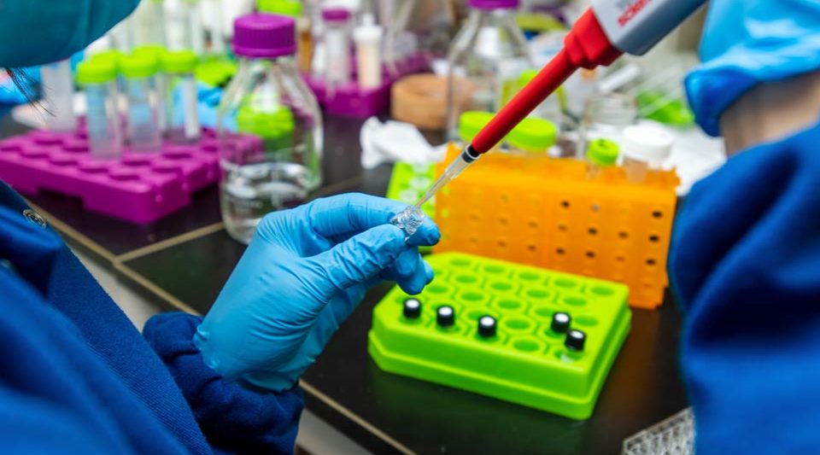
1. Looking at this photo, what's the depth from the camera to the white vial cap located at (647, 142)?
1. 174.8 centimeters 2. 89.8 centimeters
2. 89.8 centimeters
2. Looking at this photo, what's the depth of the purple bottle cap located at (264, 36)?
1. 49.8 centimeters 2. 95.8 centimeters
2. 95.8 centimeters
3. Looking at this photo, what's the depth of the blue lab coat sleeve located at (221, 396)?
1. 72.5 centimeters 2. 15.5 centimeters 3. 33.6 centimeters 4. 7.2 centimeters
1. 72.5 centimeters
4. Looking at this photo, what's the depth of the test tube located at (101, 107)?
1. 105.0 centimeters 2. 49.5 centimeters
1. 105.0 centimeters
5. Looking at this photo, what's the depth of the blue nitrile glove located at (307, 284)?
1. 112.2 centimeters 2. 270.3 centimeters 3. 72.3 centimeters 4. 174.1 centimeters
3. 72.3 centimeters
